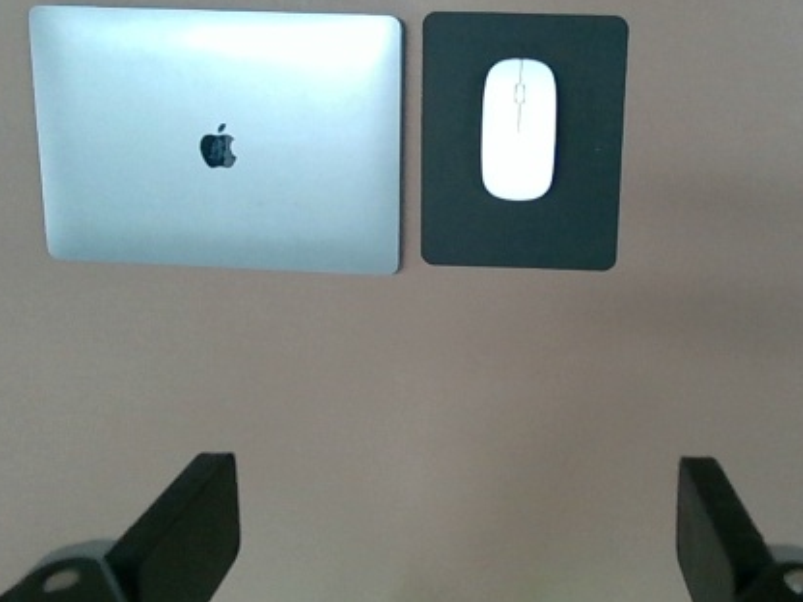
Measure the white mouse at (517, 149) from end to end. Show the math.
Real size: about 11.2 cm
Opposite edges: (515, 200), (521, 59)
Size in pixels = sqrt((521 - 515)^2 + (200 - 59)^2) = 141 px
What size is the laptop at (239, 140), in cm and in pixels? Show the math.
Real size: about 30.3 cm
Opposite edges: (40, 134), (400, 145)
Size in pixels = sqrt((400 - 40)^2 + (145 - 134)^2) = 360 px
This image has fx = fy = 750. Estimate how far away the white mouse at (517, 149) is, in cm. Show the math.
Distance = focal length * real size / size in pixels = 750 * 11.2 / 141 = 59.6 cm
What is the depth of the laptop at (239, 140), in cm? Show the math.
Distance = focal length * real size / size in pixels = 750 * 30.3 / 360 = 63.1 cm
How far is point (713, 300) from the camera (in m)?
0.634
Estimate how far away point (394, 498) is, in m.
0.675
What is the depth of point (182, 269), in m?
0.640
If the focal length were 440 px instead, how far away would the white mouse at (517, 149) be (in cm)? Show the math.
Distance = focal length * real size / size in pixels = 440 * 11.2 / 141 = 35.0 cm
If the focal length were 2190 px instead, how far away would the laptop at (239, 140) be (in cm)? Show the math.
Distance = focal length * real size / size in pixels = 2190 * 30.3 / 360 = 184.3 cm
